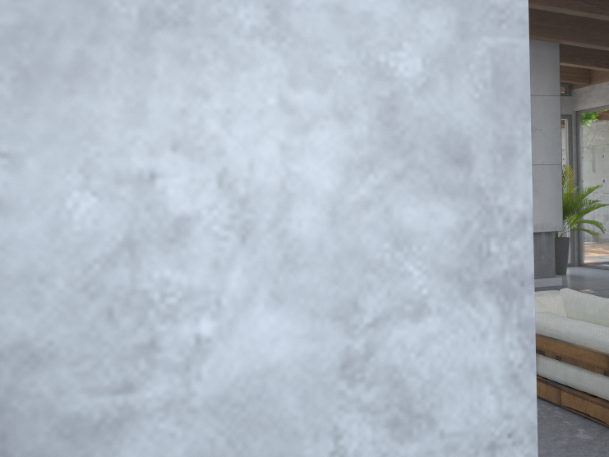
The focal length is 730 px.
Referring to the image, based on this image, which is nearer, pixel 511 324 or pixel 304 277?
pixel 304 277

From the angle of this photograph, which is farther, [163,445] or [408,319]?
[408,319]

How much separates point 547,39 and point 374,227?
31.6 ft

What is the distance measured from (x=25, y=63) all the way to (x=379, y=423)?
0.39 m

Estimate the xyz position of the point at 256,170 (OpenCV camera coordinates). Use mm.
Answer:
(-37, -46, 575)

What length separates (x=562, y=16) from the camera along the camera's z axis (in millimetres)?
9356

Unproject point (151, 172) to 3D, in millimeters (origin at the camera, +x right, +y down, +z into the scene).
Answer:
(-114, -42, 553)

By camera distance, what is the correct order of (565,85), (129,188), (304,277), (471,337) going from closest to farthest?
(129,188) → (304,277) → (471,337) → (565,85)

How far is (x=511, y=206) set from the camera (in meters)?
0.64

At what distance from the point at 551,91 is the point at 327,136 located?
10.2 metres

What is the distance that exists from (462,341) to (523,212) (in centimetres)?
13

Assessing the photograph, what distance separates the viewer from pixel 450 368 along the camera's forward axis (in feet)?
2.06

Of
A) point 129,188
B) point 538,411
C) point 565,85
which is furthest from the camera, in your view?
point 565,85

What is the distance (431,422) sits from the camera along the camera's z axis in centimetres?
62

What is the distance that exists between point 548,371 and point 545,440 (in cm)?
75

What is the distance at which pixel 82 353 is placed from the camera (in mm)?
543

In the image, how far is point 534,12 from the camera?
9236 millimetres

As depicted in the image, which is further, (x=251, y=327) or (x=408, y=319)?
(x=408, y=319)

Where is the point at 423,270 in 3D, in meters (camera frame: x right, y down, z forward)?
(0.10, 0.04, 0.62)

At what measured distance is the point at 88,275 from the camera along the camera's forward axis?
543 mm

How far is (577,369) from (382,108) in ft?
13.4

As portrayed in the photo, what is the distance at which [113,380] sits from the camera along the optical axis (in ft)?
1.80

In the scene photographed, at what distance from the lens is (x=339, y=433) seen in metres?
0.60
